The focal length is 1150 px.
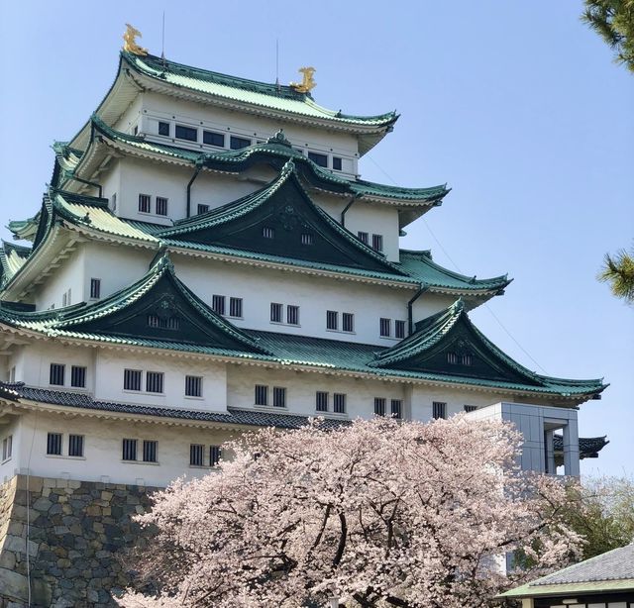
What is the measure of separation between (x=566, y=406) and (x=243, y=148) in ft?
63.8

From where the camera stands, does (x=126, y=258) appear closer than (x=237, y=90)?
Yes

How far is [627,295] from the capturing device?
674 inches

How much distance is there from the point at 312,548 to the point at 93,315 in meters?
15.4

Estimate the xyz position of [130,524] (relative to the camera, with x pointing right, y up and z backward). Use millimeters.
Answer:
(-6776, -7999, -41781)

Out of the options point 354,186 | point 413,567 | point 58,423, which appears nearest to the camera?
point 413,567

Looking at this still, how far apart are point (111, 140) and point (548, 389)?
22.0m

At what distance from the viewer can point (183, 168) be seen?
51625 millimetres

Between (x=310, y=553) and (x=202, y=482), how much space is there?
15.2 feet

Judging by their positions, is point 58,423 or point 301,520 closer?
point 301,520

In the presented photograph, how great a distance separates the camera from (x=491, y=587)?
32438 millimetres

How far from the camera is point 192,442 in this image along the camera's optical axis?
44.4m

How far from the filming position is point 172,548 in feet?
129

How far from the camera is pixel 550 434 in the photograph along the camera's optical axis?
47.3 m

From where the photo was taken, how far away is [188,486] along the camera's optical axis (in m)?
36.8

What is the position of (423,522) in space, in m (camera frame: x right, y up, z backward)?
(2.99, -6.13, -32.31)

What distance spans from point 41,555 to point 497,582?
16368 millimetres

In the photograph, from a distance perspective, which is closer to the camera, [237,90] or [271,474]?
[271,474]

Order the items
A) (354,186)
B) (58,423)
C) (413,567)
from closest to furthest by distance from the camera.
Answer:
1. (413,567)
2. (58,423)
3. (354,186)

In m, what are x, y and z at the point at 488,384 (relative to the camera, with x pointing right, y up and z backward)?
(7.52, -3.53, -50.38)

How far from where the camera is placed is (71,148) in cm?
5972

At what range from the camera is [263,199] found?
50.6 metres

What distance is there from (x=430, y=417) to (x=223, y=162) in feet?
47.3
